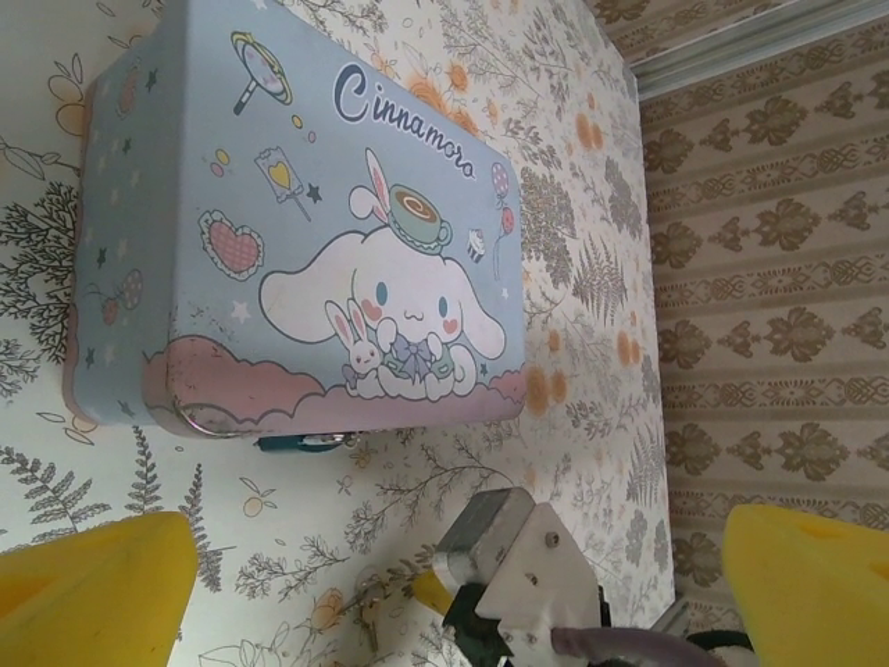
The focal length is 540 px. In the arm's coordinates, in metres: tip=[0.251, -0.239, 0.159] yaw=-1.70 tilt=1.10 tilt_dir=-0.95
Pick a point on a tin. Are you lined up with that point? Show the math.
Tin: at (278, 223)
Spot straight below the gripper: (98, 495)
Error right in the picture: about 0.009 m
Error up in the picture: about 0.078 m
Picture right, in the arm's axes = (cos(yaw), sin(yaw)) = (cos(-1.70), sin(-1.70)) = (-0.129, -0.992)
Picture up, in the arm's axes = (-sin(yaw), cos(yaw)) = (0.992, -0.129)
Move = error right * picture right + error up * picture up = 0.009 * (-0.129, -0.992) + 0.078 * (0.992, -0.129) = (0.076, -0.019) m
New position = tip + move = (0.251, -0.239) + (0.076, -0.019) = (0.327, -0.258) m
Length of the move = sqrt(0.076^2 + (-0.019)^2) = 0.078 m
Lined up (within 0.02 m)? 0.078 >= 0.02, so no
